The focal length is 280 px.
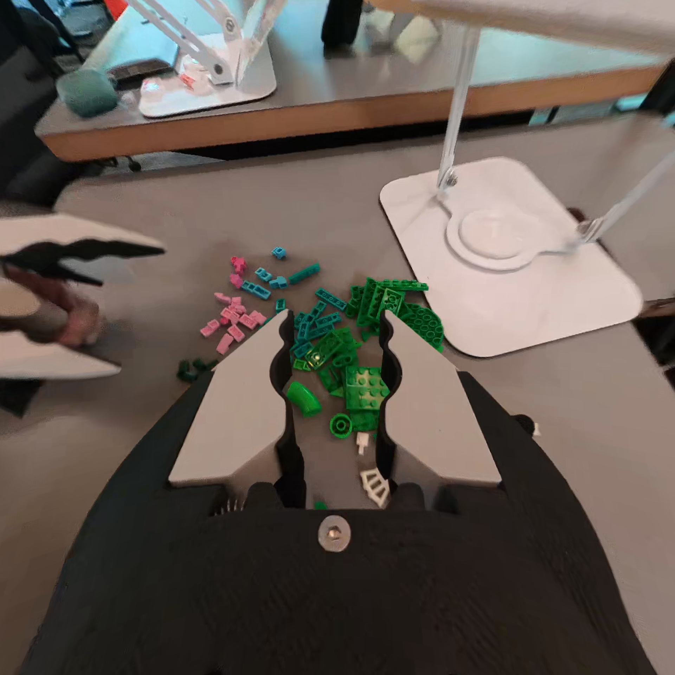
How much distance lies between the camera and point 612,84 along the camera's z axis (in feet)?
1.088

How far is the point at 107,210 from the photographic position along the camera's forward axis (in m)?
0.345

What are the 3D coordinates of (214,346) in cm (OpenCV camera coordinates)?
(-10.8, 0.8, 24.9)

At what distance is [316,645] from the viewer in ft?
0.127

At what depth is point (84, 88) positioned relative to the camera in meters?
0.332

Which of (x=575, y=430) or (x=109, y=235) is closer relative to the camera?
(x=109, y=235)

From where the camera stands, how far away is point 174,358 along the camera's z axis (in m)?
0.247

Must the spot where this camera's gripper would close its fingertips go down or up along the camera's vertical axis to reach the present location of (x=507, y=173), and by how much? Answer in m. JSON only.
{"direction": "up", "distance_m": 0.169}

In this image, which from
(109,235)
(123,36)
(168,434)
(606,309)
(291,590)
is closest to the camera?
(291,590)

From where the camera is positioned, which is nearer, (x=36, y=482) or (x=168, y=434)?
(x=168, y=434)

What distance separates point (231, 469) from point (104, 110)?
1.630ft

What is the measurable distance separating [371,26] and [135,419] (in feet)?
1.973

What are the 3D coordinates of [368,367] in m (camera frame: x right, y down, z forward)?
(0.024, 0.023, 0.215)

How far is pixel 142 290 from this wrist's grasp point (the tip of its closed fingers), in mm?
238

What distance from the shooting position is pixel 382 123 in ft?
1.148

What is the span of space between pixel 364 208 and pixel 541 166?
209mm

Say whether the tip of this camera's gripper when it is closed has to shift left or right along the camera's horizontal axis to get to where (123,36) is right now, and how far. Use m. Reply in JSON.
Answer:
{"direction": "left", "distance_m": 0.333}

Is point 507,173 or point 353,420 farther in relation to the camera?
point 507,173

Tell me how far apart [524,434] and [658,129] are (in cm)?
50.4

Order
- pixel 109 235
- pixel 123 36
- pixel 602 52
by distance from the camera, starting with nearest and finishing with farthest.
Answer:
pixel 109 235 → pixel 602 52 → pixel 123 36

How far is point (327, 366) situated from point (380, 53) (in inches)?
17.03

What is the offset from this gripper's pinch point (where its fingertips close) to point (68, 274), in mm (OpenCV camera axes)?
(-182, -29, 39)

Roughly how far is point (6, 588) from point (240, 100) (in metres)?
0.477

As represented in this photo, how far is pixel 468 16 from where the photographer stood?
156mm

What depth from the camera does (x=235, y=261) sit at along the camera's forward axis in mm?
285

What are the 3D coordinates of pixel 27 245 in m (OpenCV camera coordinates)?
(-0.177, -0.052, 0.162)

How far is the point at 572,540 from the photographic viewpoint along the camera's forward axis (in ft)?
0.172
